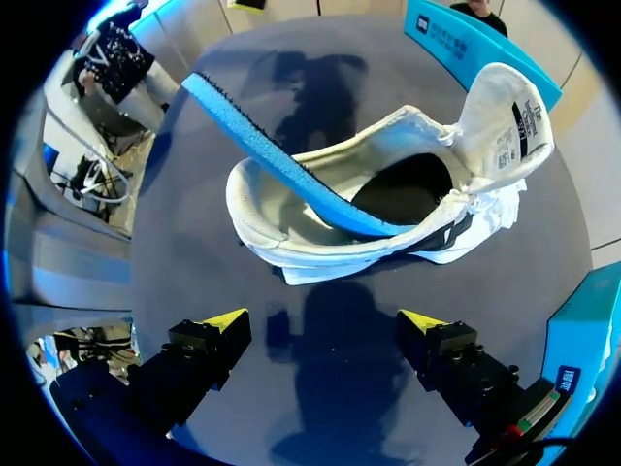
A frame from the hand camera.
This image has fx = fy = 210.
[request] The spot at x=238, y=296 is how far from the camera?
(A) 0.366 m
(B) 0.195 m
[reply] B
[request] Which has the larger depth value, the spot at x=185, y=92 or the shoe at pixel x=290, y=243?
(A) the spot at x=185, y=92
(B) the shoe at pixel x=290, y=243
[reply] A
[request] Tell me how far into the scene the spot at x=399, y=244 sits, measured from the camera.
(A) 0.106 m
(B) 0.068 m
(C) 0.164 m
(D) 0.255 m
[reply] A
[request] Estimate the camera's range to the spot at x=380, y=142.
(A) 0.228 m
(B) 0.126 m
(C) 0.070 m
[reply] B
